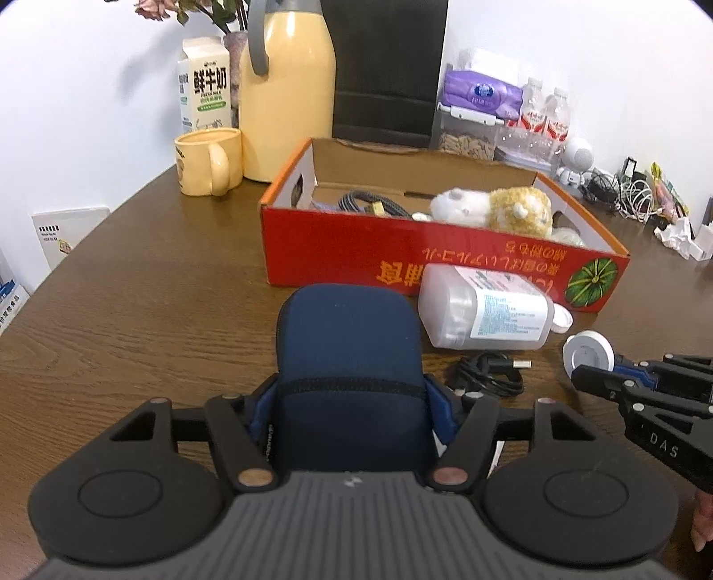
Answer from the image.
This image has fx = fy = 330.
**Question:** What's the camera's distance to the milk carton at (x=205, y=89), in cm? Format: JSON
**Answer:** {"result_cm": 41.9}

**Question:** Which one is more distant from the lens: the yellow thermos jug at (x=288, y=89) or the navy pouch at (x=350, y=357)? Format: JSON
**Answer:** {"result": "yellow thermos jug"}

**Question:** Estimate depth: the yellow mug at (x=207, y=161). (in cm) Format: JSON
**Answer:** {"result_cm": 37.0}

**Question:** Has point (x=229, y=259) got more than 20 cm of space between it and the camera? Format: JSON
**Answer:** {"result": true}

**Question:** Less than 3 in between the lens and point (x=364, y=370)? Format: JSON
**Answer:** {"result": false}

